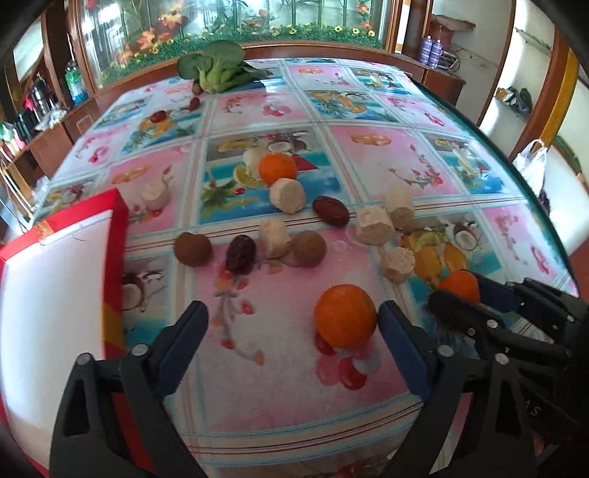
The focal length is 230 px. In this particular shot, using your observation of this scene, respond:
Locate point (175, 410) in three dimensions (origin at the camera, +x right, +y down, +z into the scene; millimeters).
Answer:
(-70, 100, 94)

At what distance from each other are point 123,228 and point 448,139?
0.44 meters

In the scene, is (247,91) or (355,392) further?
(247,91)

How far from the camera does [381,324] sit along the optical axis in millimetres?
105

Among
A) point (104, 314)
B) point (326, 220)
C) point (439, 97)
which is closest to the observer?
point (104, 314)

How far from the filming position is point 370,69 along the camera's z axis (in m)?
0.41

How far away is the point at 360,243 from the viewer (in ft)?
0.53

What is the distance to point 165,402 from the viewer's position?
3.75 inches

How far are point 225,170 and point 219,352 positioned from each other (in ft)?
0.52

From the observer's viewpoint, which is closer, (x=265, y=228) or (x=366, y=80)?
(x=265, y=228)

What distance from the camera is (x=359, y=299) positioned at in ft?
0.35

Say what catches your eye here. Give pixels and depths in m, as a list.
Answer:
- bok choy (217,70): 0.290 m
- orange (345,315): 0.103 m

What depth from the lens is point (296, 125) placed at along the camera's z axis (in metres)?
0.25

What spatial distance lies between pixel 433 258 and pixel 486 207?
133 millimetres

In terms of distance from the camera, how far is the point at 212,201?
0.592 feet

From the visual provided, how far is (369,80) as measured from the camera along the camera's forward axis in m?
0.39

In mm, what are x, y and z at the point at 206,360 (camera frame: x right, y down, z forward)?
(-51, 69, 114)

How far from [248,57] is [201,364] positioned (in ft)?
4.21
